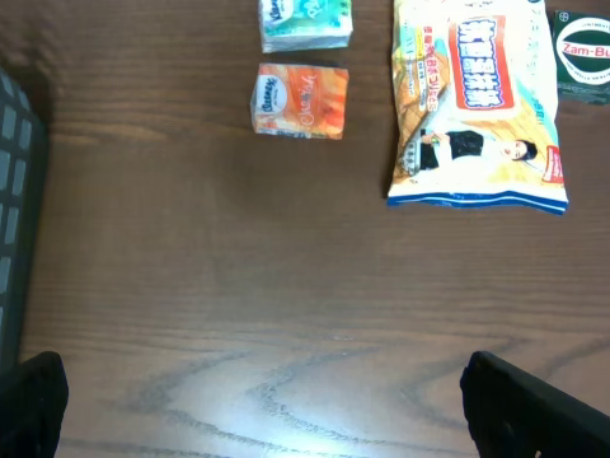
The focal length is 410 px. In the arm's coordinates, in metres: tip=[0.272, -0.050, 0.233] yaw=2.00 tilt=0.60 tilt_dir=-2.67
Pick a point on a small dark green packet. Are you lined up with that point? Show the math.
Small dark green packet: at (591, 37)
Where the gripper would land, going straight down: (266, 313)
Offset right in the image ~ 0.254 m
Offset up in the image ~ 0.218 m
Image right, in the arm's axes = (cos(yaw), sin(yaw)) = (cos(2.00), sin(2.00)) = (-0.416, 0.909)
Image up, in the arm's axes = (-sin(yaw), cos(yaw)) = (-0.909, -0.416)
Move = offset right * image right + offset up * image up = 0.254 * (-0.416, 0.909) + 0.218 * (-0.909, -0.416) = (-0.304, 0.140) m
New position = tip + move = (0.272, -0.050) + (-0.304, 0.140) = (-0.032, 0.090) m
Length of the move = sqrt((-0.304)**2 + 0.140**2) = 0.335 m
Lined up (within 0.02 m)? 0.335 >= 0.02, so no
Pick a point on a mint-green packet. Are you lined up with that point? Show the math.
Mint-green packet: at (303, 24)
Where the gripper would land, going straight down: (266, 313)
Offset right in the image ~ 0.027 m
Offset up in the image ~ 0.229 m
Image right, in the arm's axes = (cos(yaw), sin(yaw)) = (cos(2.00), sin(2.00)) = (-0.416, 0.909)
Image up, in the arm's axes = (-sin(yaw), cos(yaw)) = (-0.909, -0.416)
Move = offset right * image right + offset up * image up = 0.027 * (-0.416, 0.909) + 0.229 * (-0.909, -0.416) = (-0.219, -0.071) m
New position = tip + move = (0.272, -0.050) + (-0.219, -0.071) = (0.053, -0.121) m
Length of the move = sqrt((-0.219)**2 + (-0.071)**2) = 0.230 m
Lined up (within 0.02 m)? 0.230 >= 0.02, so no
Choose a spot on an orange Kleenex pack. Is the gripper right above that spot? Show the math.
Orange Kleenex pack: at (300, 90)
Where the gripper would land, going straight down: (266, 313)
Offset right in the image ~ 0.024 m
Offset up in the image ~ 0.174 m
Image right, in the arm's axes = (cos(yaw), sin(yaw)) = (cos(2.00), sin(2.00)) = (-0.416, 0.909)
Image up, in the arm's axes = (-sin(yaw), cos(yaw)) = (-0.909, -0.416)
Move = offset right * image right + offset up * image up = 0.024 * (-0.416, 0.909) + 0.174 * (-0.909, -0.416) = (-0.168, -0.051) m
New position = tip + move = (0.272, -0.050) + (-0.168, -0.051) = (0.104, -0.101) m
Length of the move = sqrt((-0.168)**2 + (-0.051)**2) = 0.176 m
Lined up (within 0.02 m)? 0.176 >= 0.02, so no
